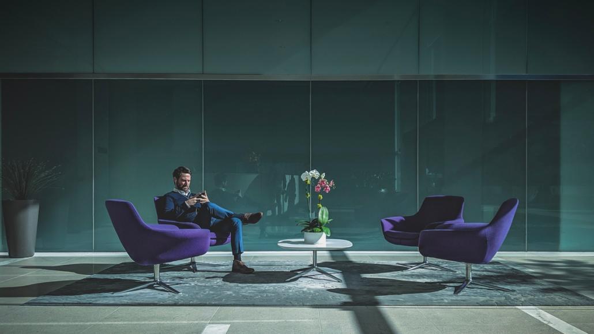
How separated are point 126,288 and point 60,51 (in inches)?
157

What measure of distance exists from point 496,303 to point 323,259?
254cm

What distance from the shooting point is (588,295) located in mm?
4152

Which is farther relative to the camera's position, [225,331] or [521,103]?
[521,103]

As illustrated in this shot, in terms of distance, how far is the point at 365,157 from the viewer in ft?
21.5

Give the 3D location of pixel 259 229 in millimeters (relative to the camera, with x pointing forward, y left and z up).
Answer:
(6520, 546, -900)

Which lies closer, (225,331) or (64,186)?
(225,331)

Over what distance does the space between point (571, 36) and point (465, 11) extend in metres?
1.58

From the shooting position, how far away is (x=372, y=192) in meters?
6.53

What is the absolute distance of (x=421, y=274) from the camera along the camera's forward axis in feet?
16.3

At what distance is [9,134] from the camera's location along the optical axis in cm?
649

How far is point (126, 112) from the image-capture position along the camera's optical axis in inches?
257

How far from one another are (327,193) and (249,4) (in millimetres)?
2968

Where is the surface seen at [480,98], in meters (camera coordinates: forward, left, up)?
(6.60, -2.69, 1.00)

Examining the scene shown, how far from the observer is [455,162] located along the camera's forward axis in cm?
657

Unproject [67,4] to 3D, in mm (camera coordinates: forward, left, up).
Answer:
(6492, 3300, 2333)

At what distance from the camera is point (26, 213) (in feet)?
19.9

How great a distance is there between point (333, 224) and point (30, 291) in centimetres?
382

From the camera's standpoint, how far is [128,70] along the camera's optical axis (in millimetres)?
6496

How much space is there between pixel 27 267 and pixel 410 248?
507 centimetres
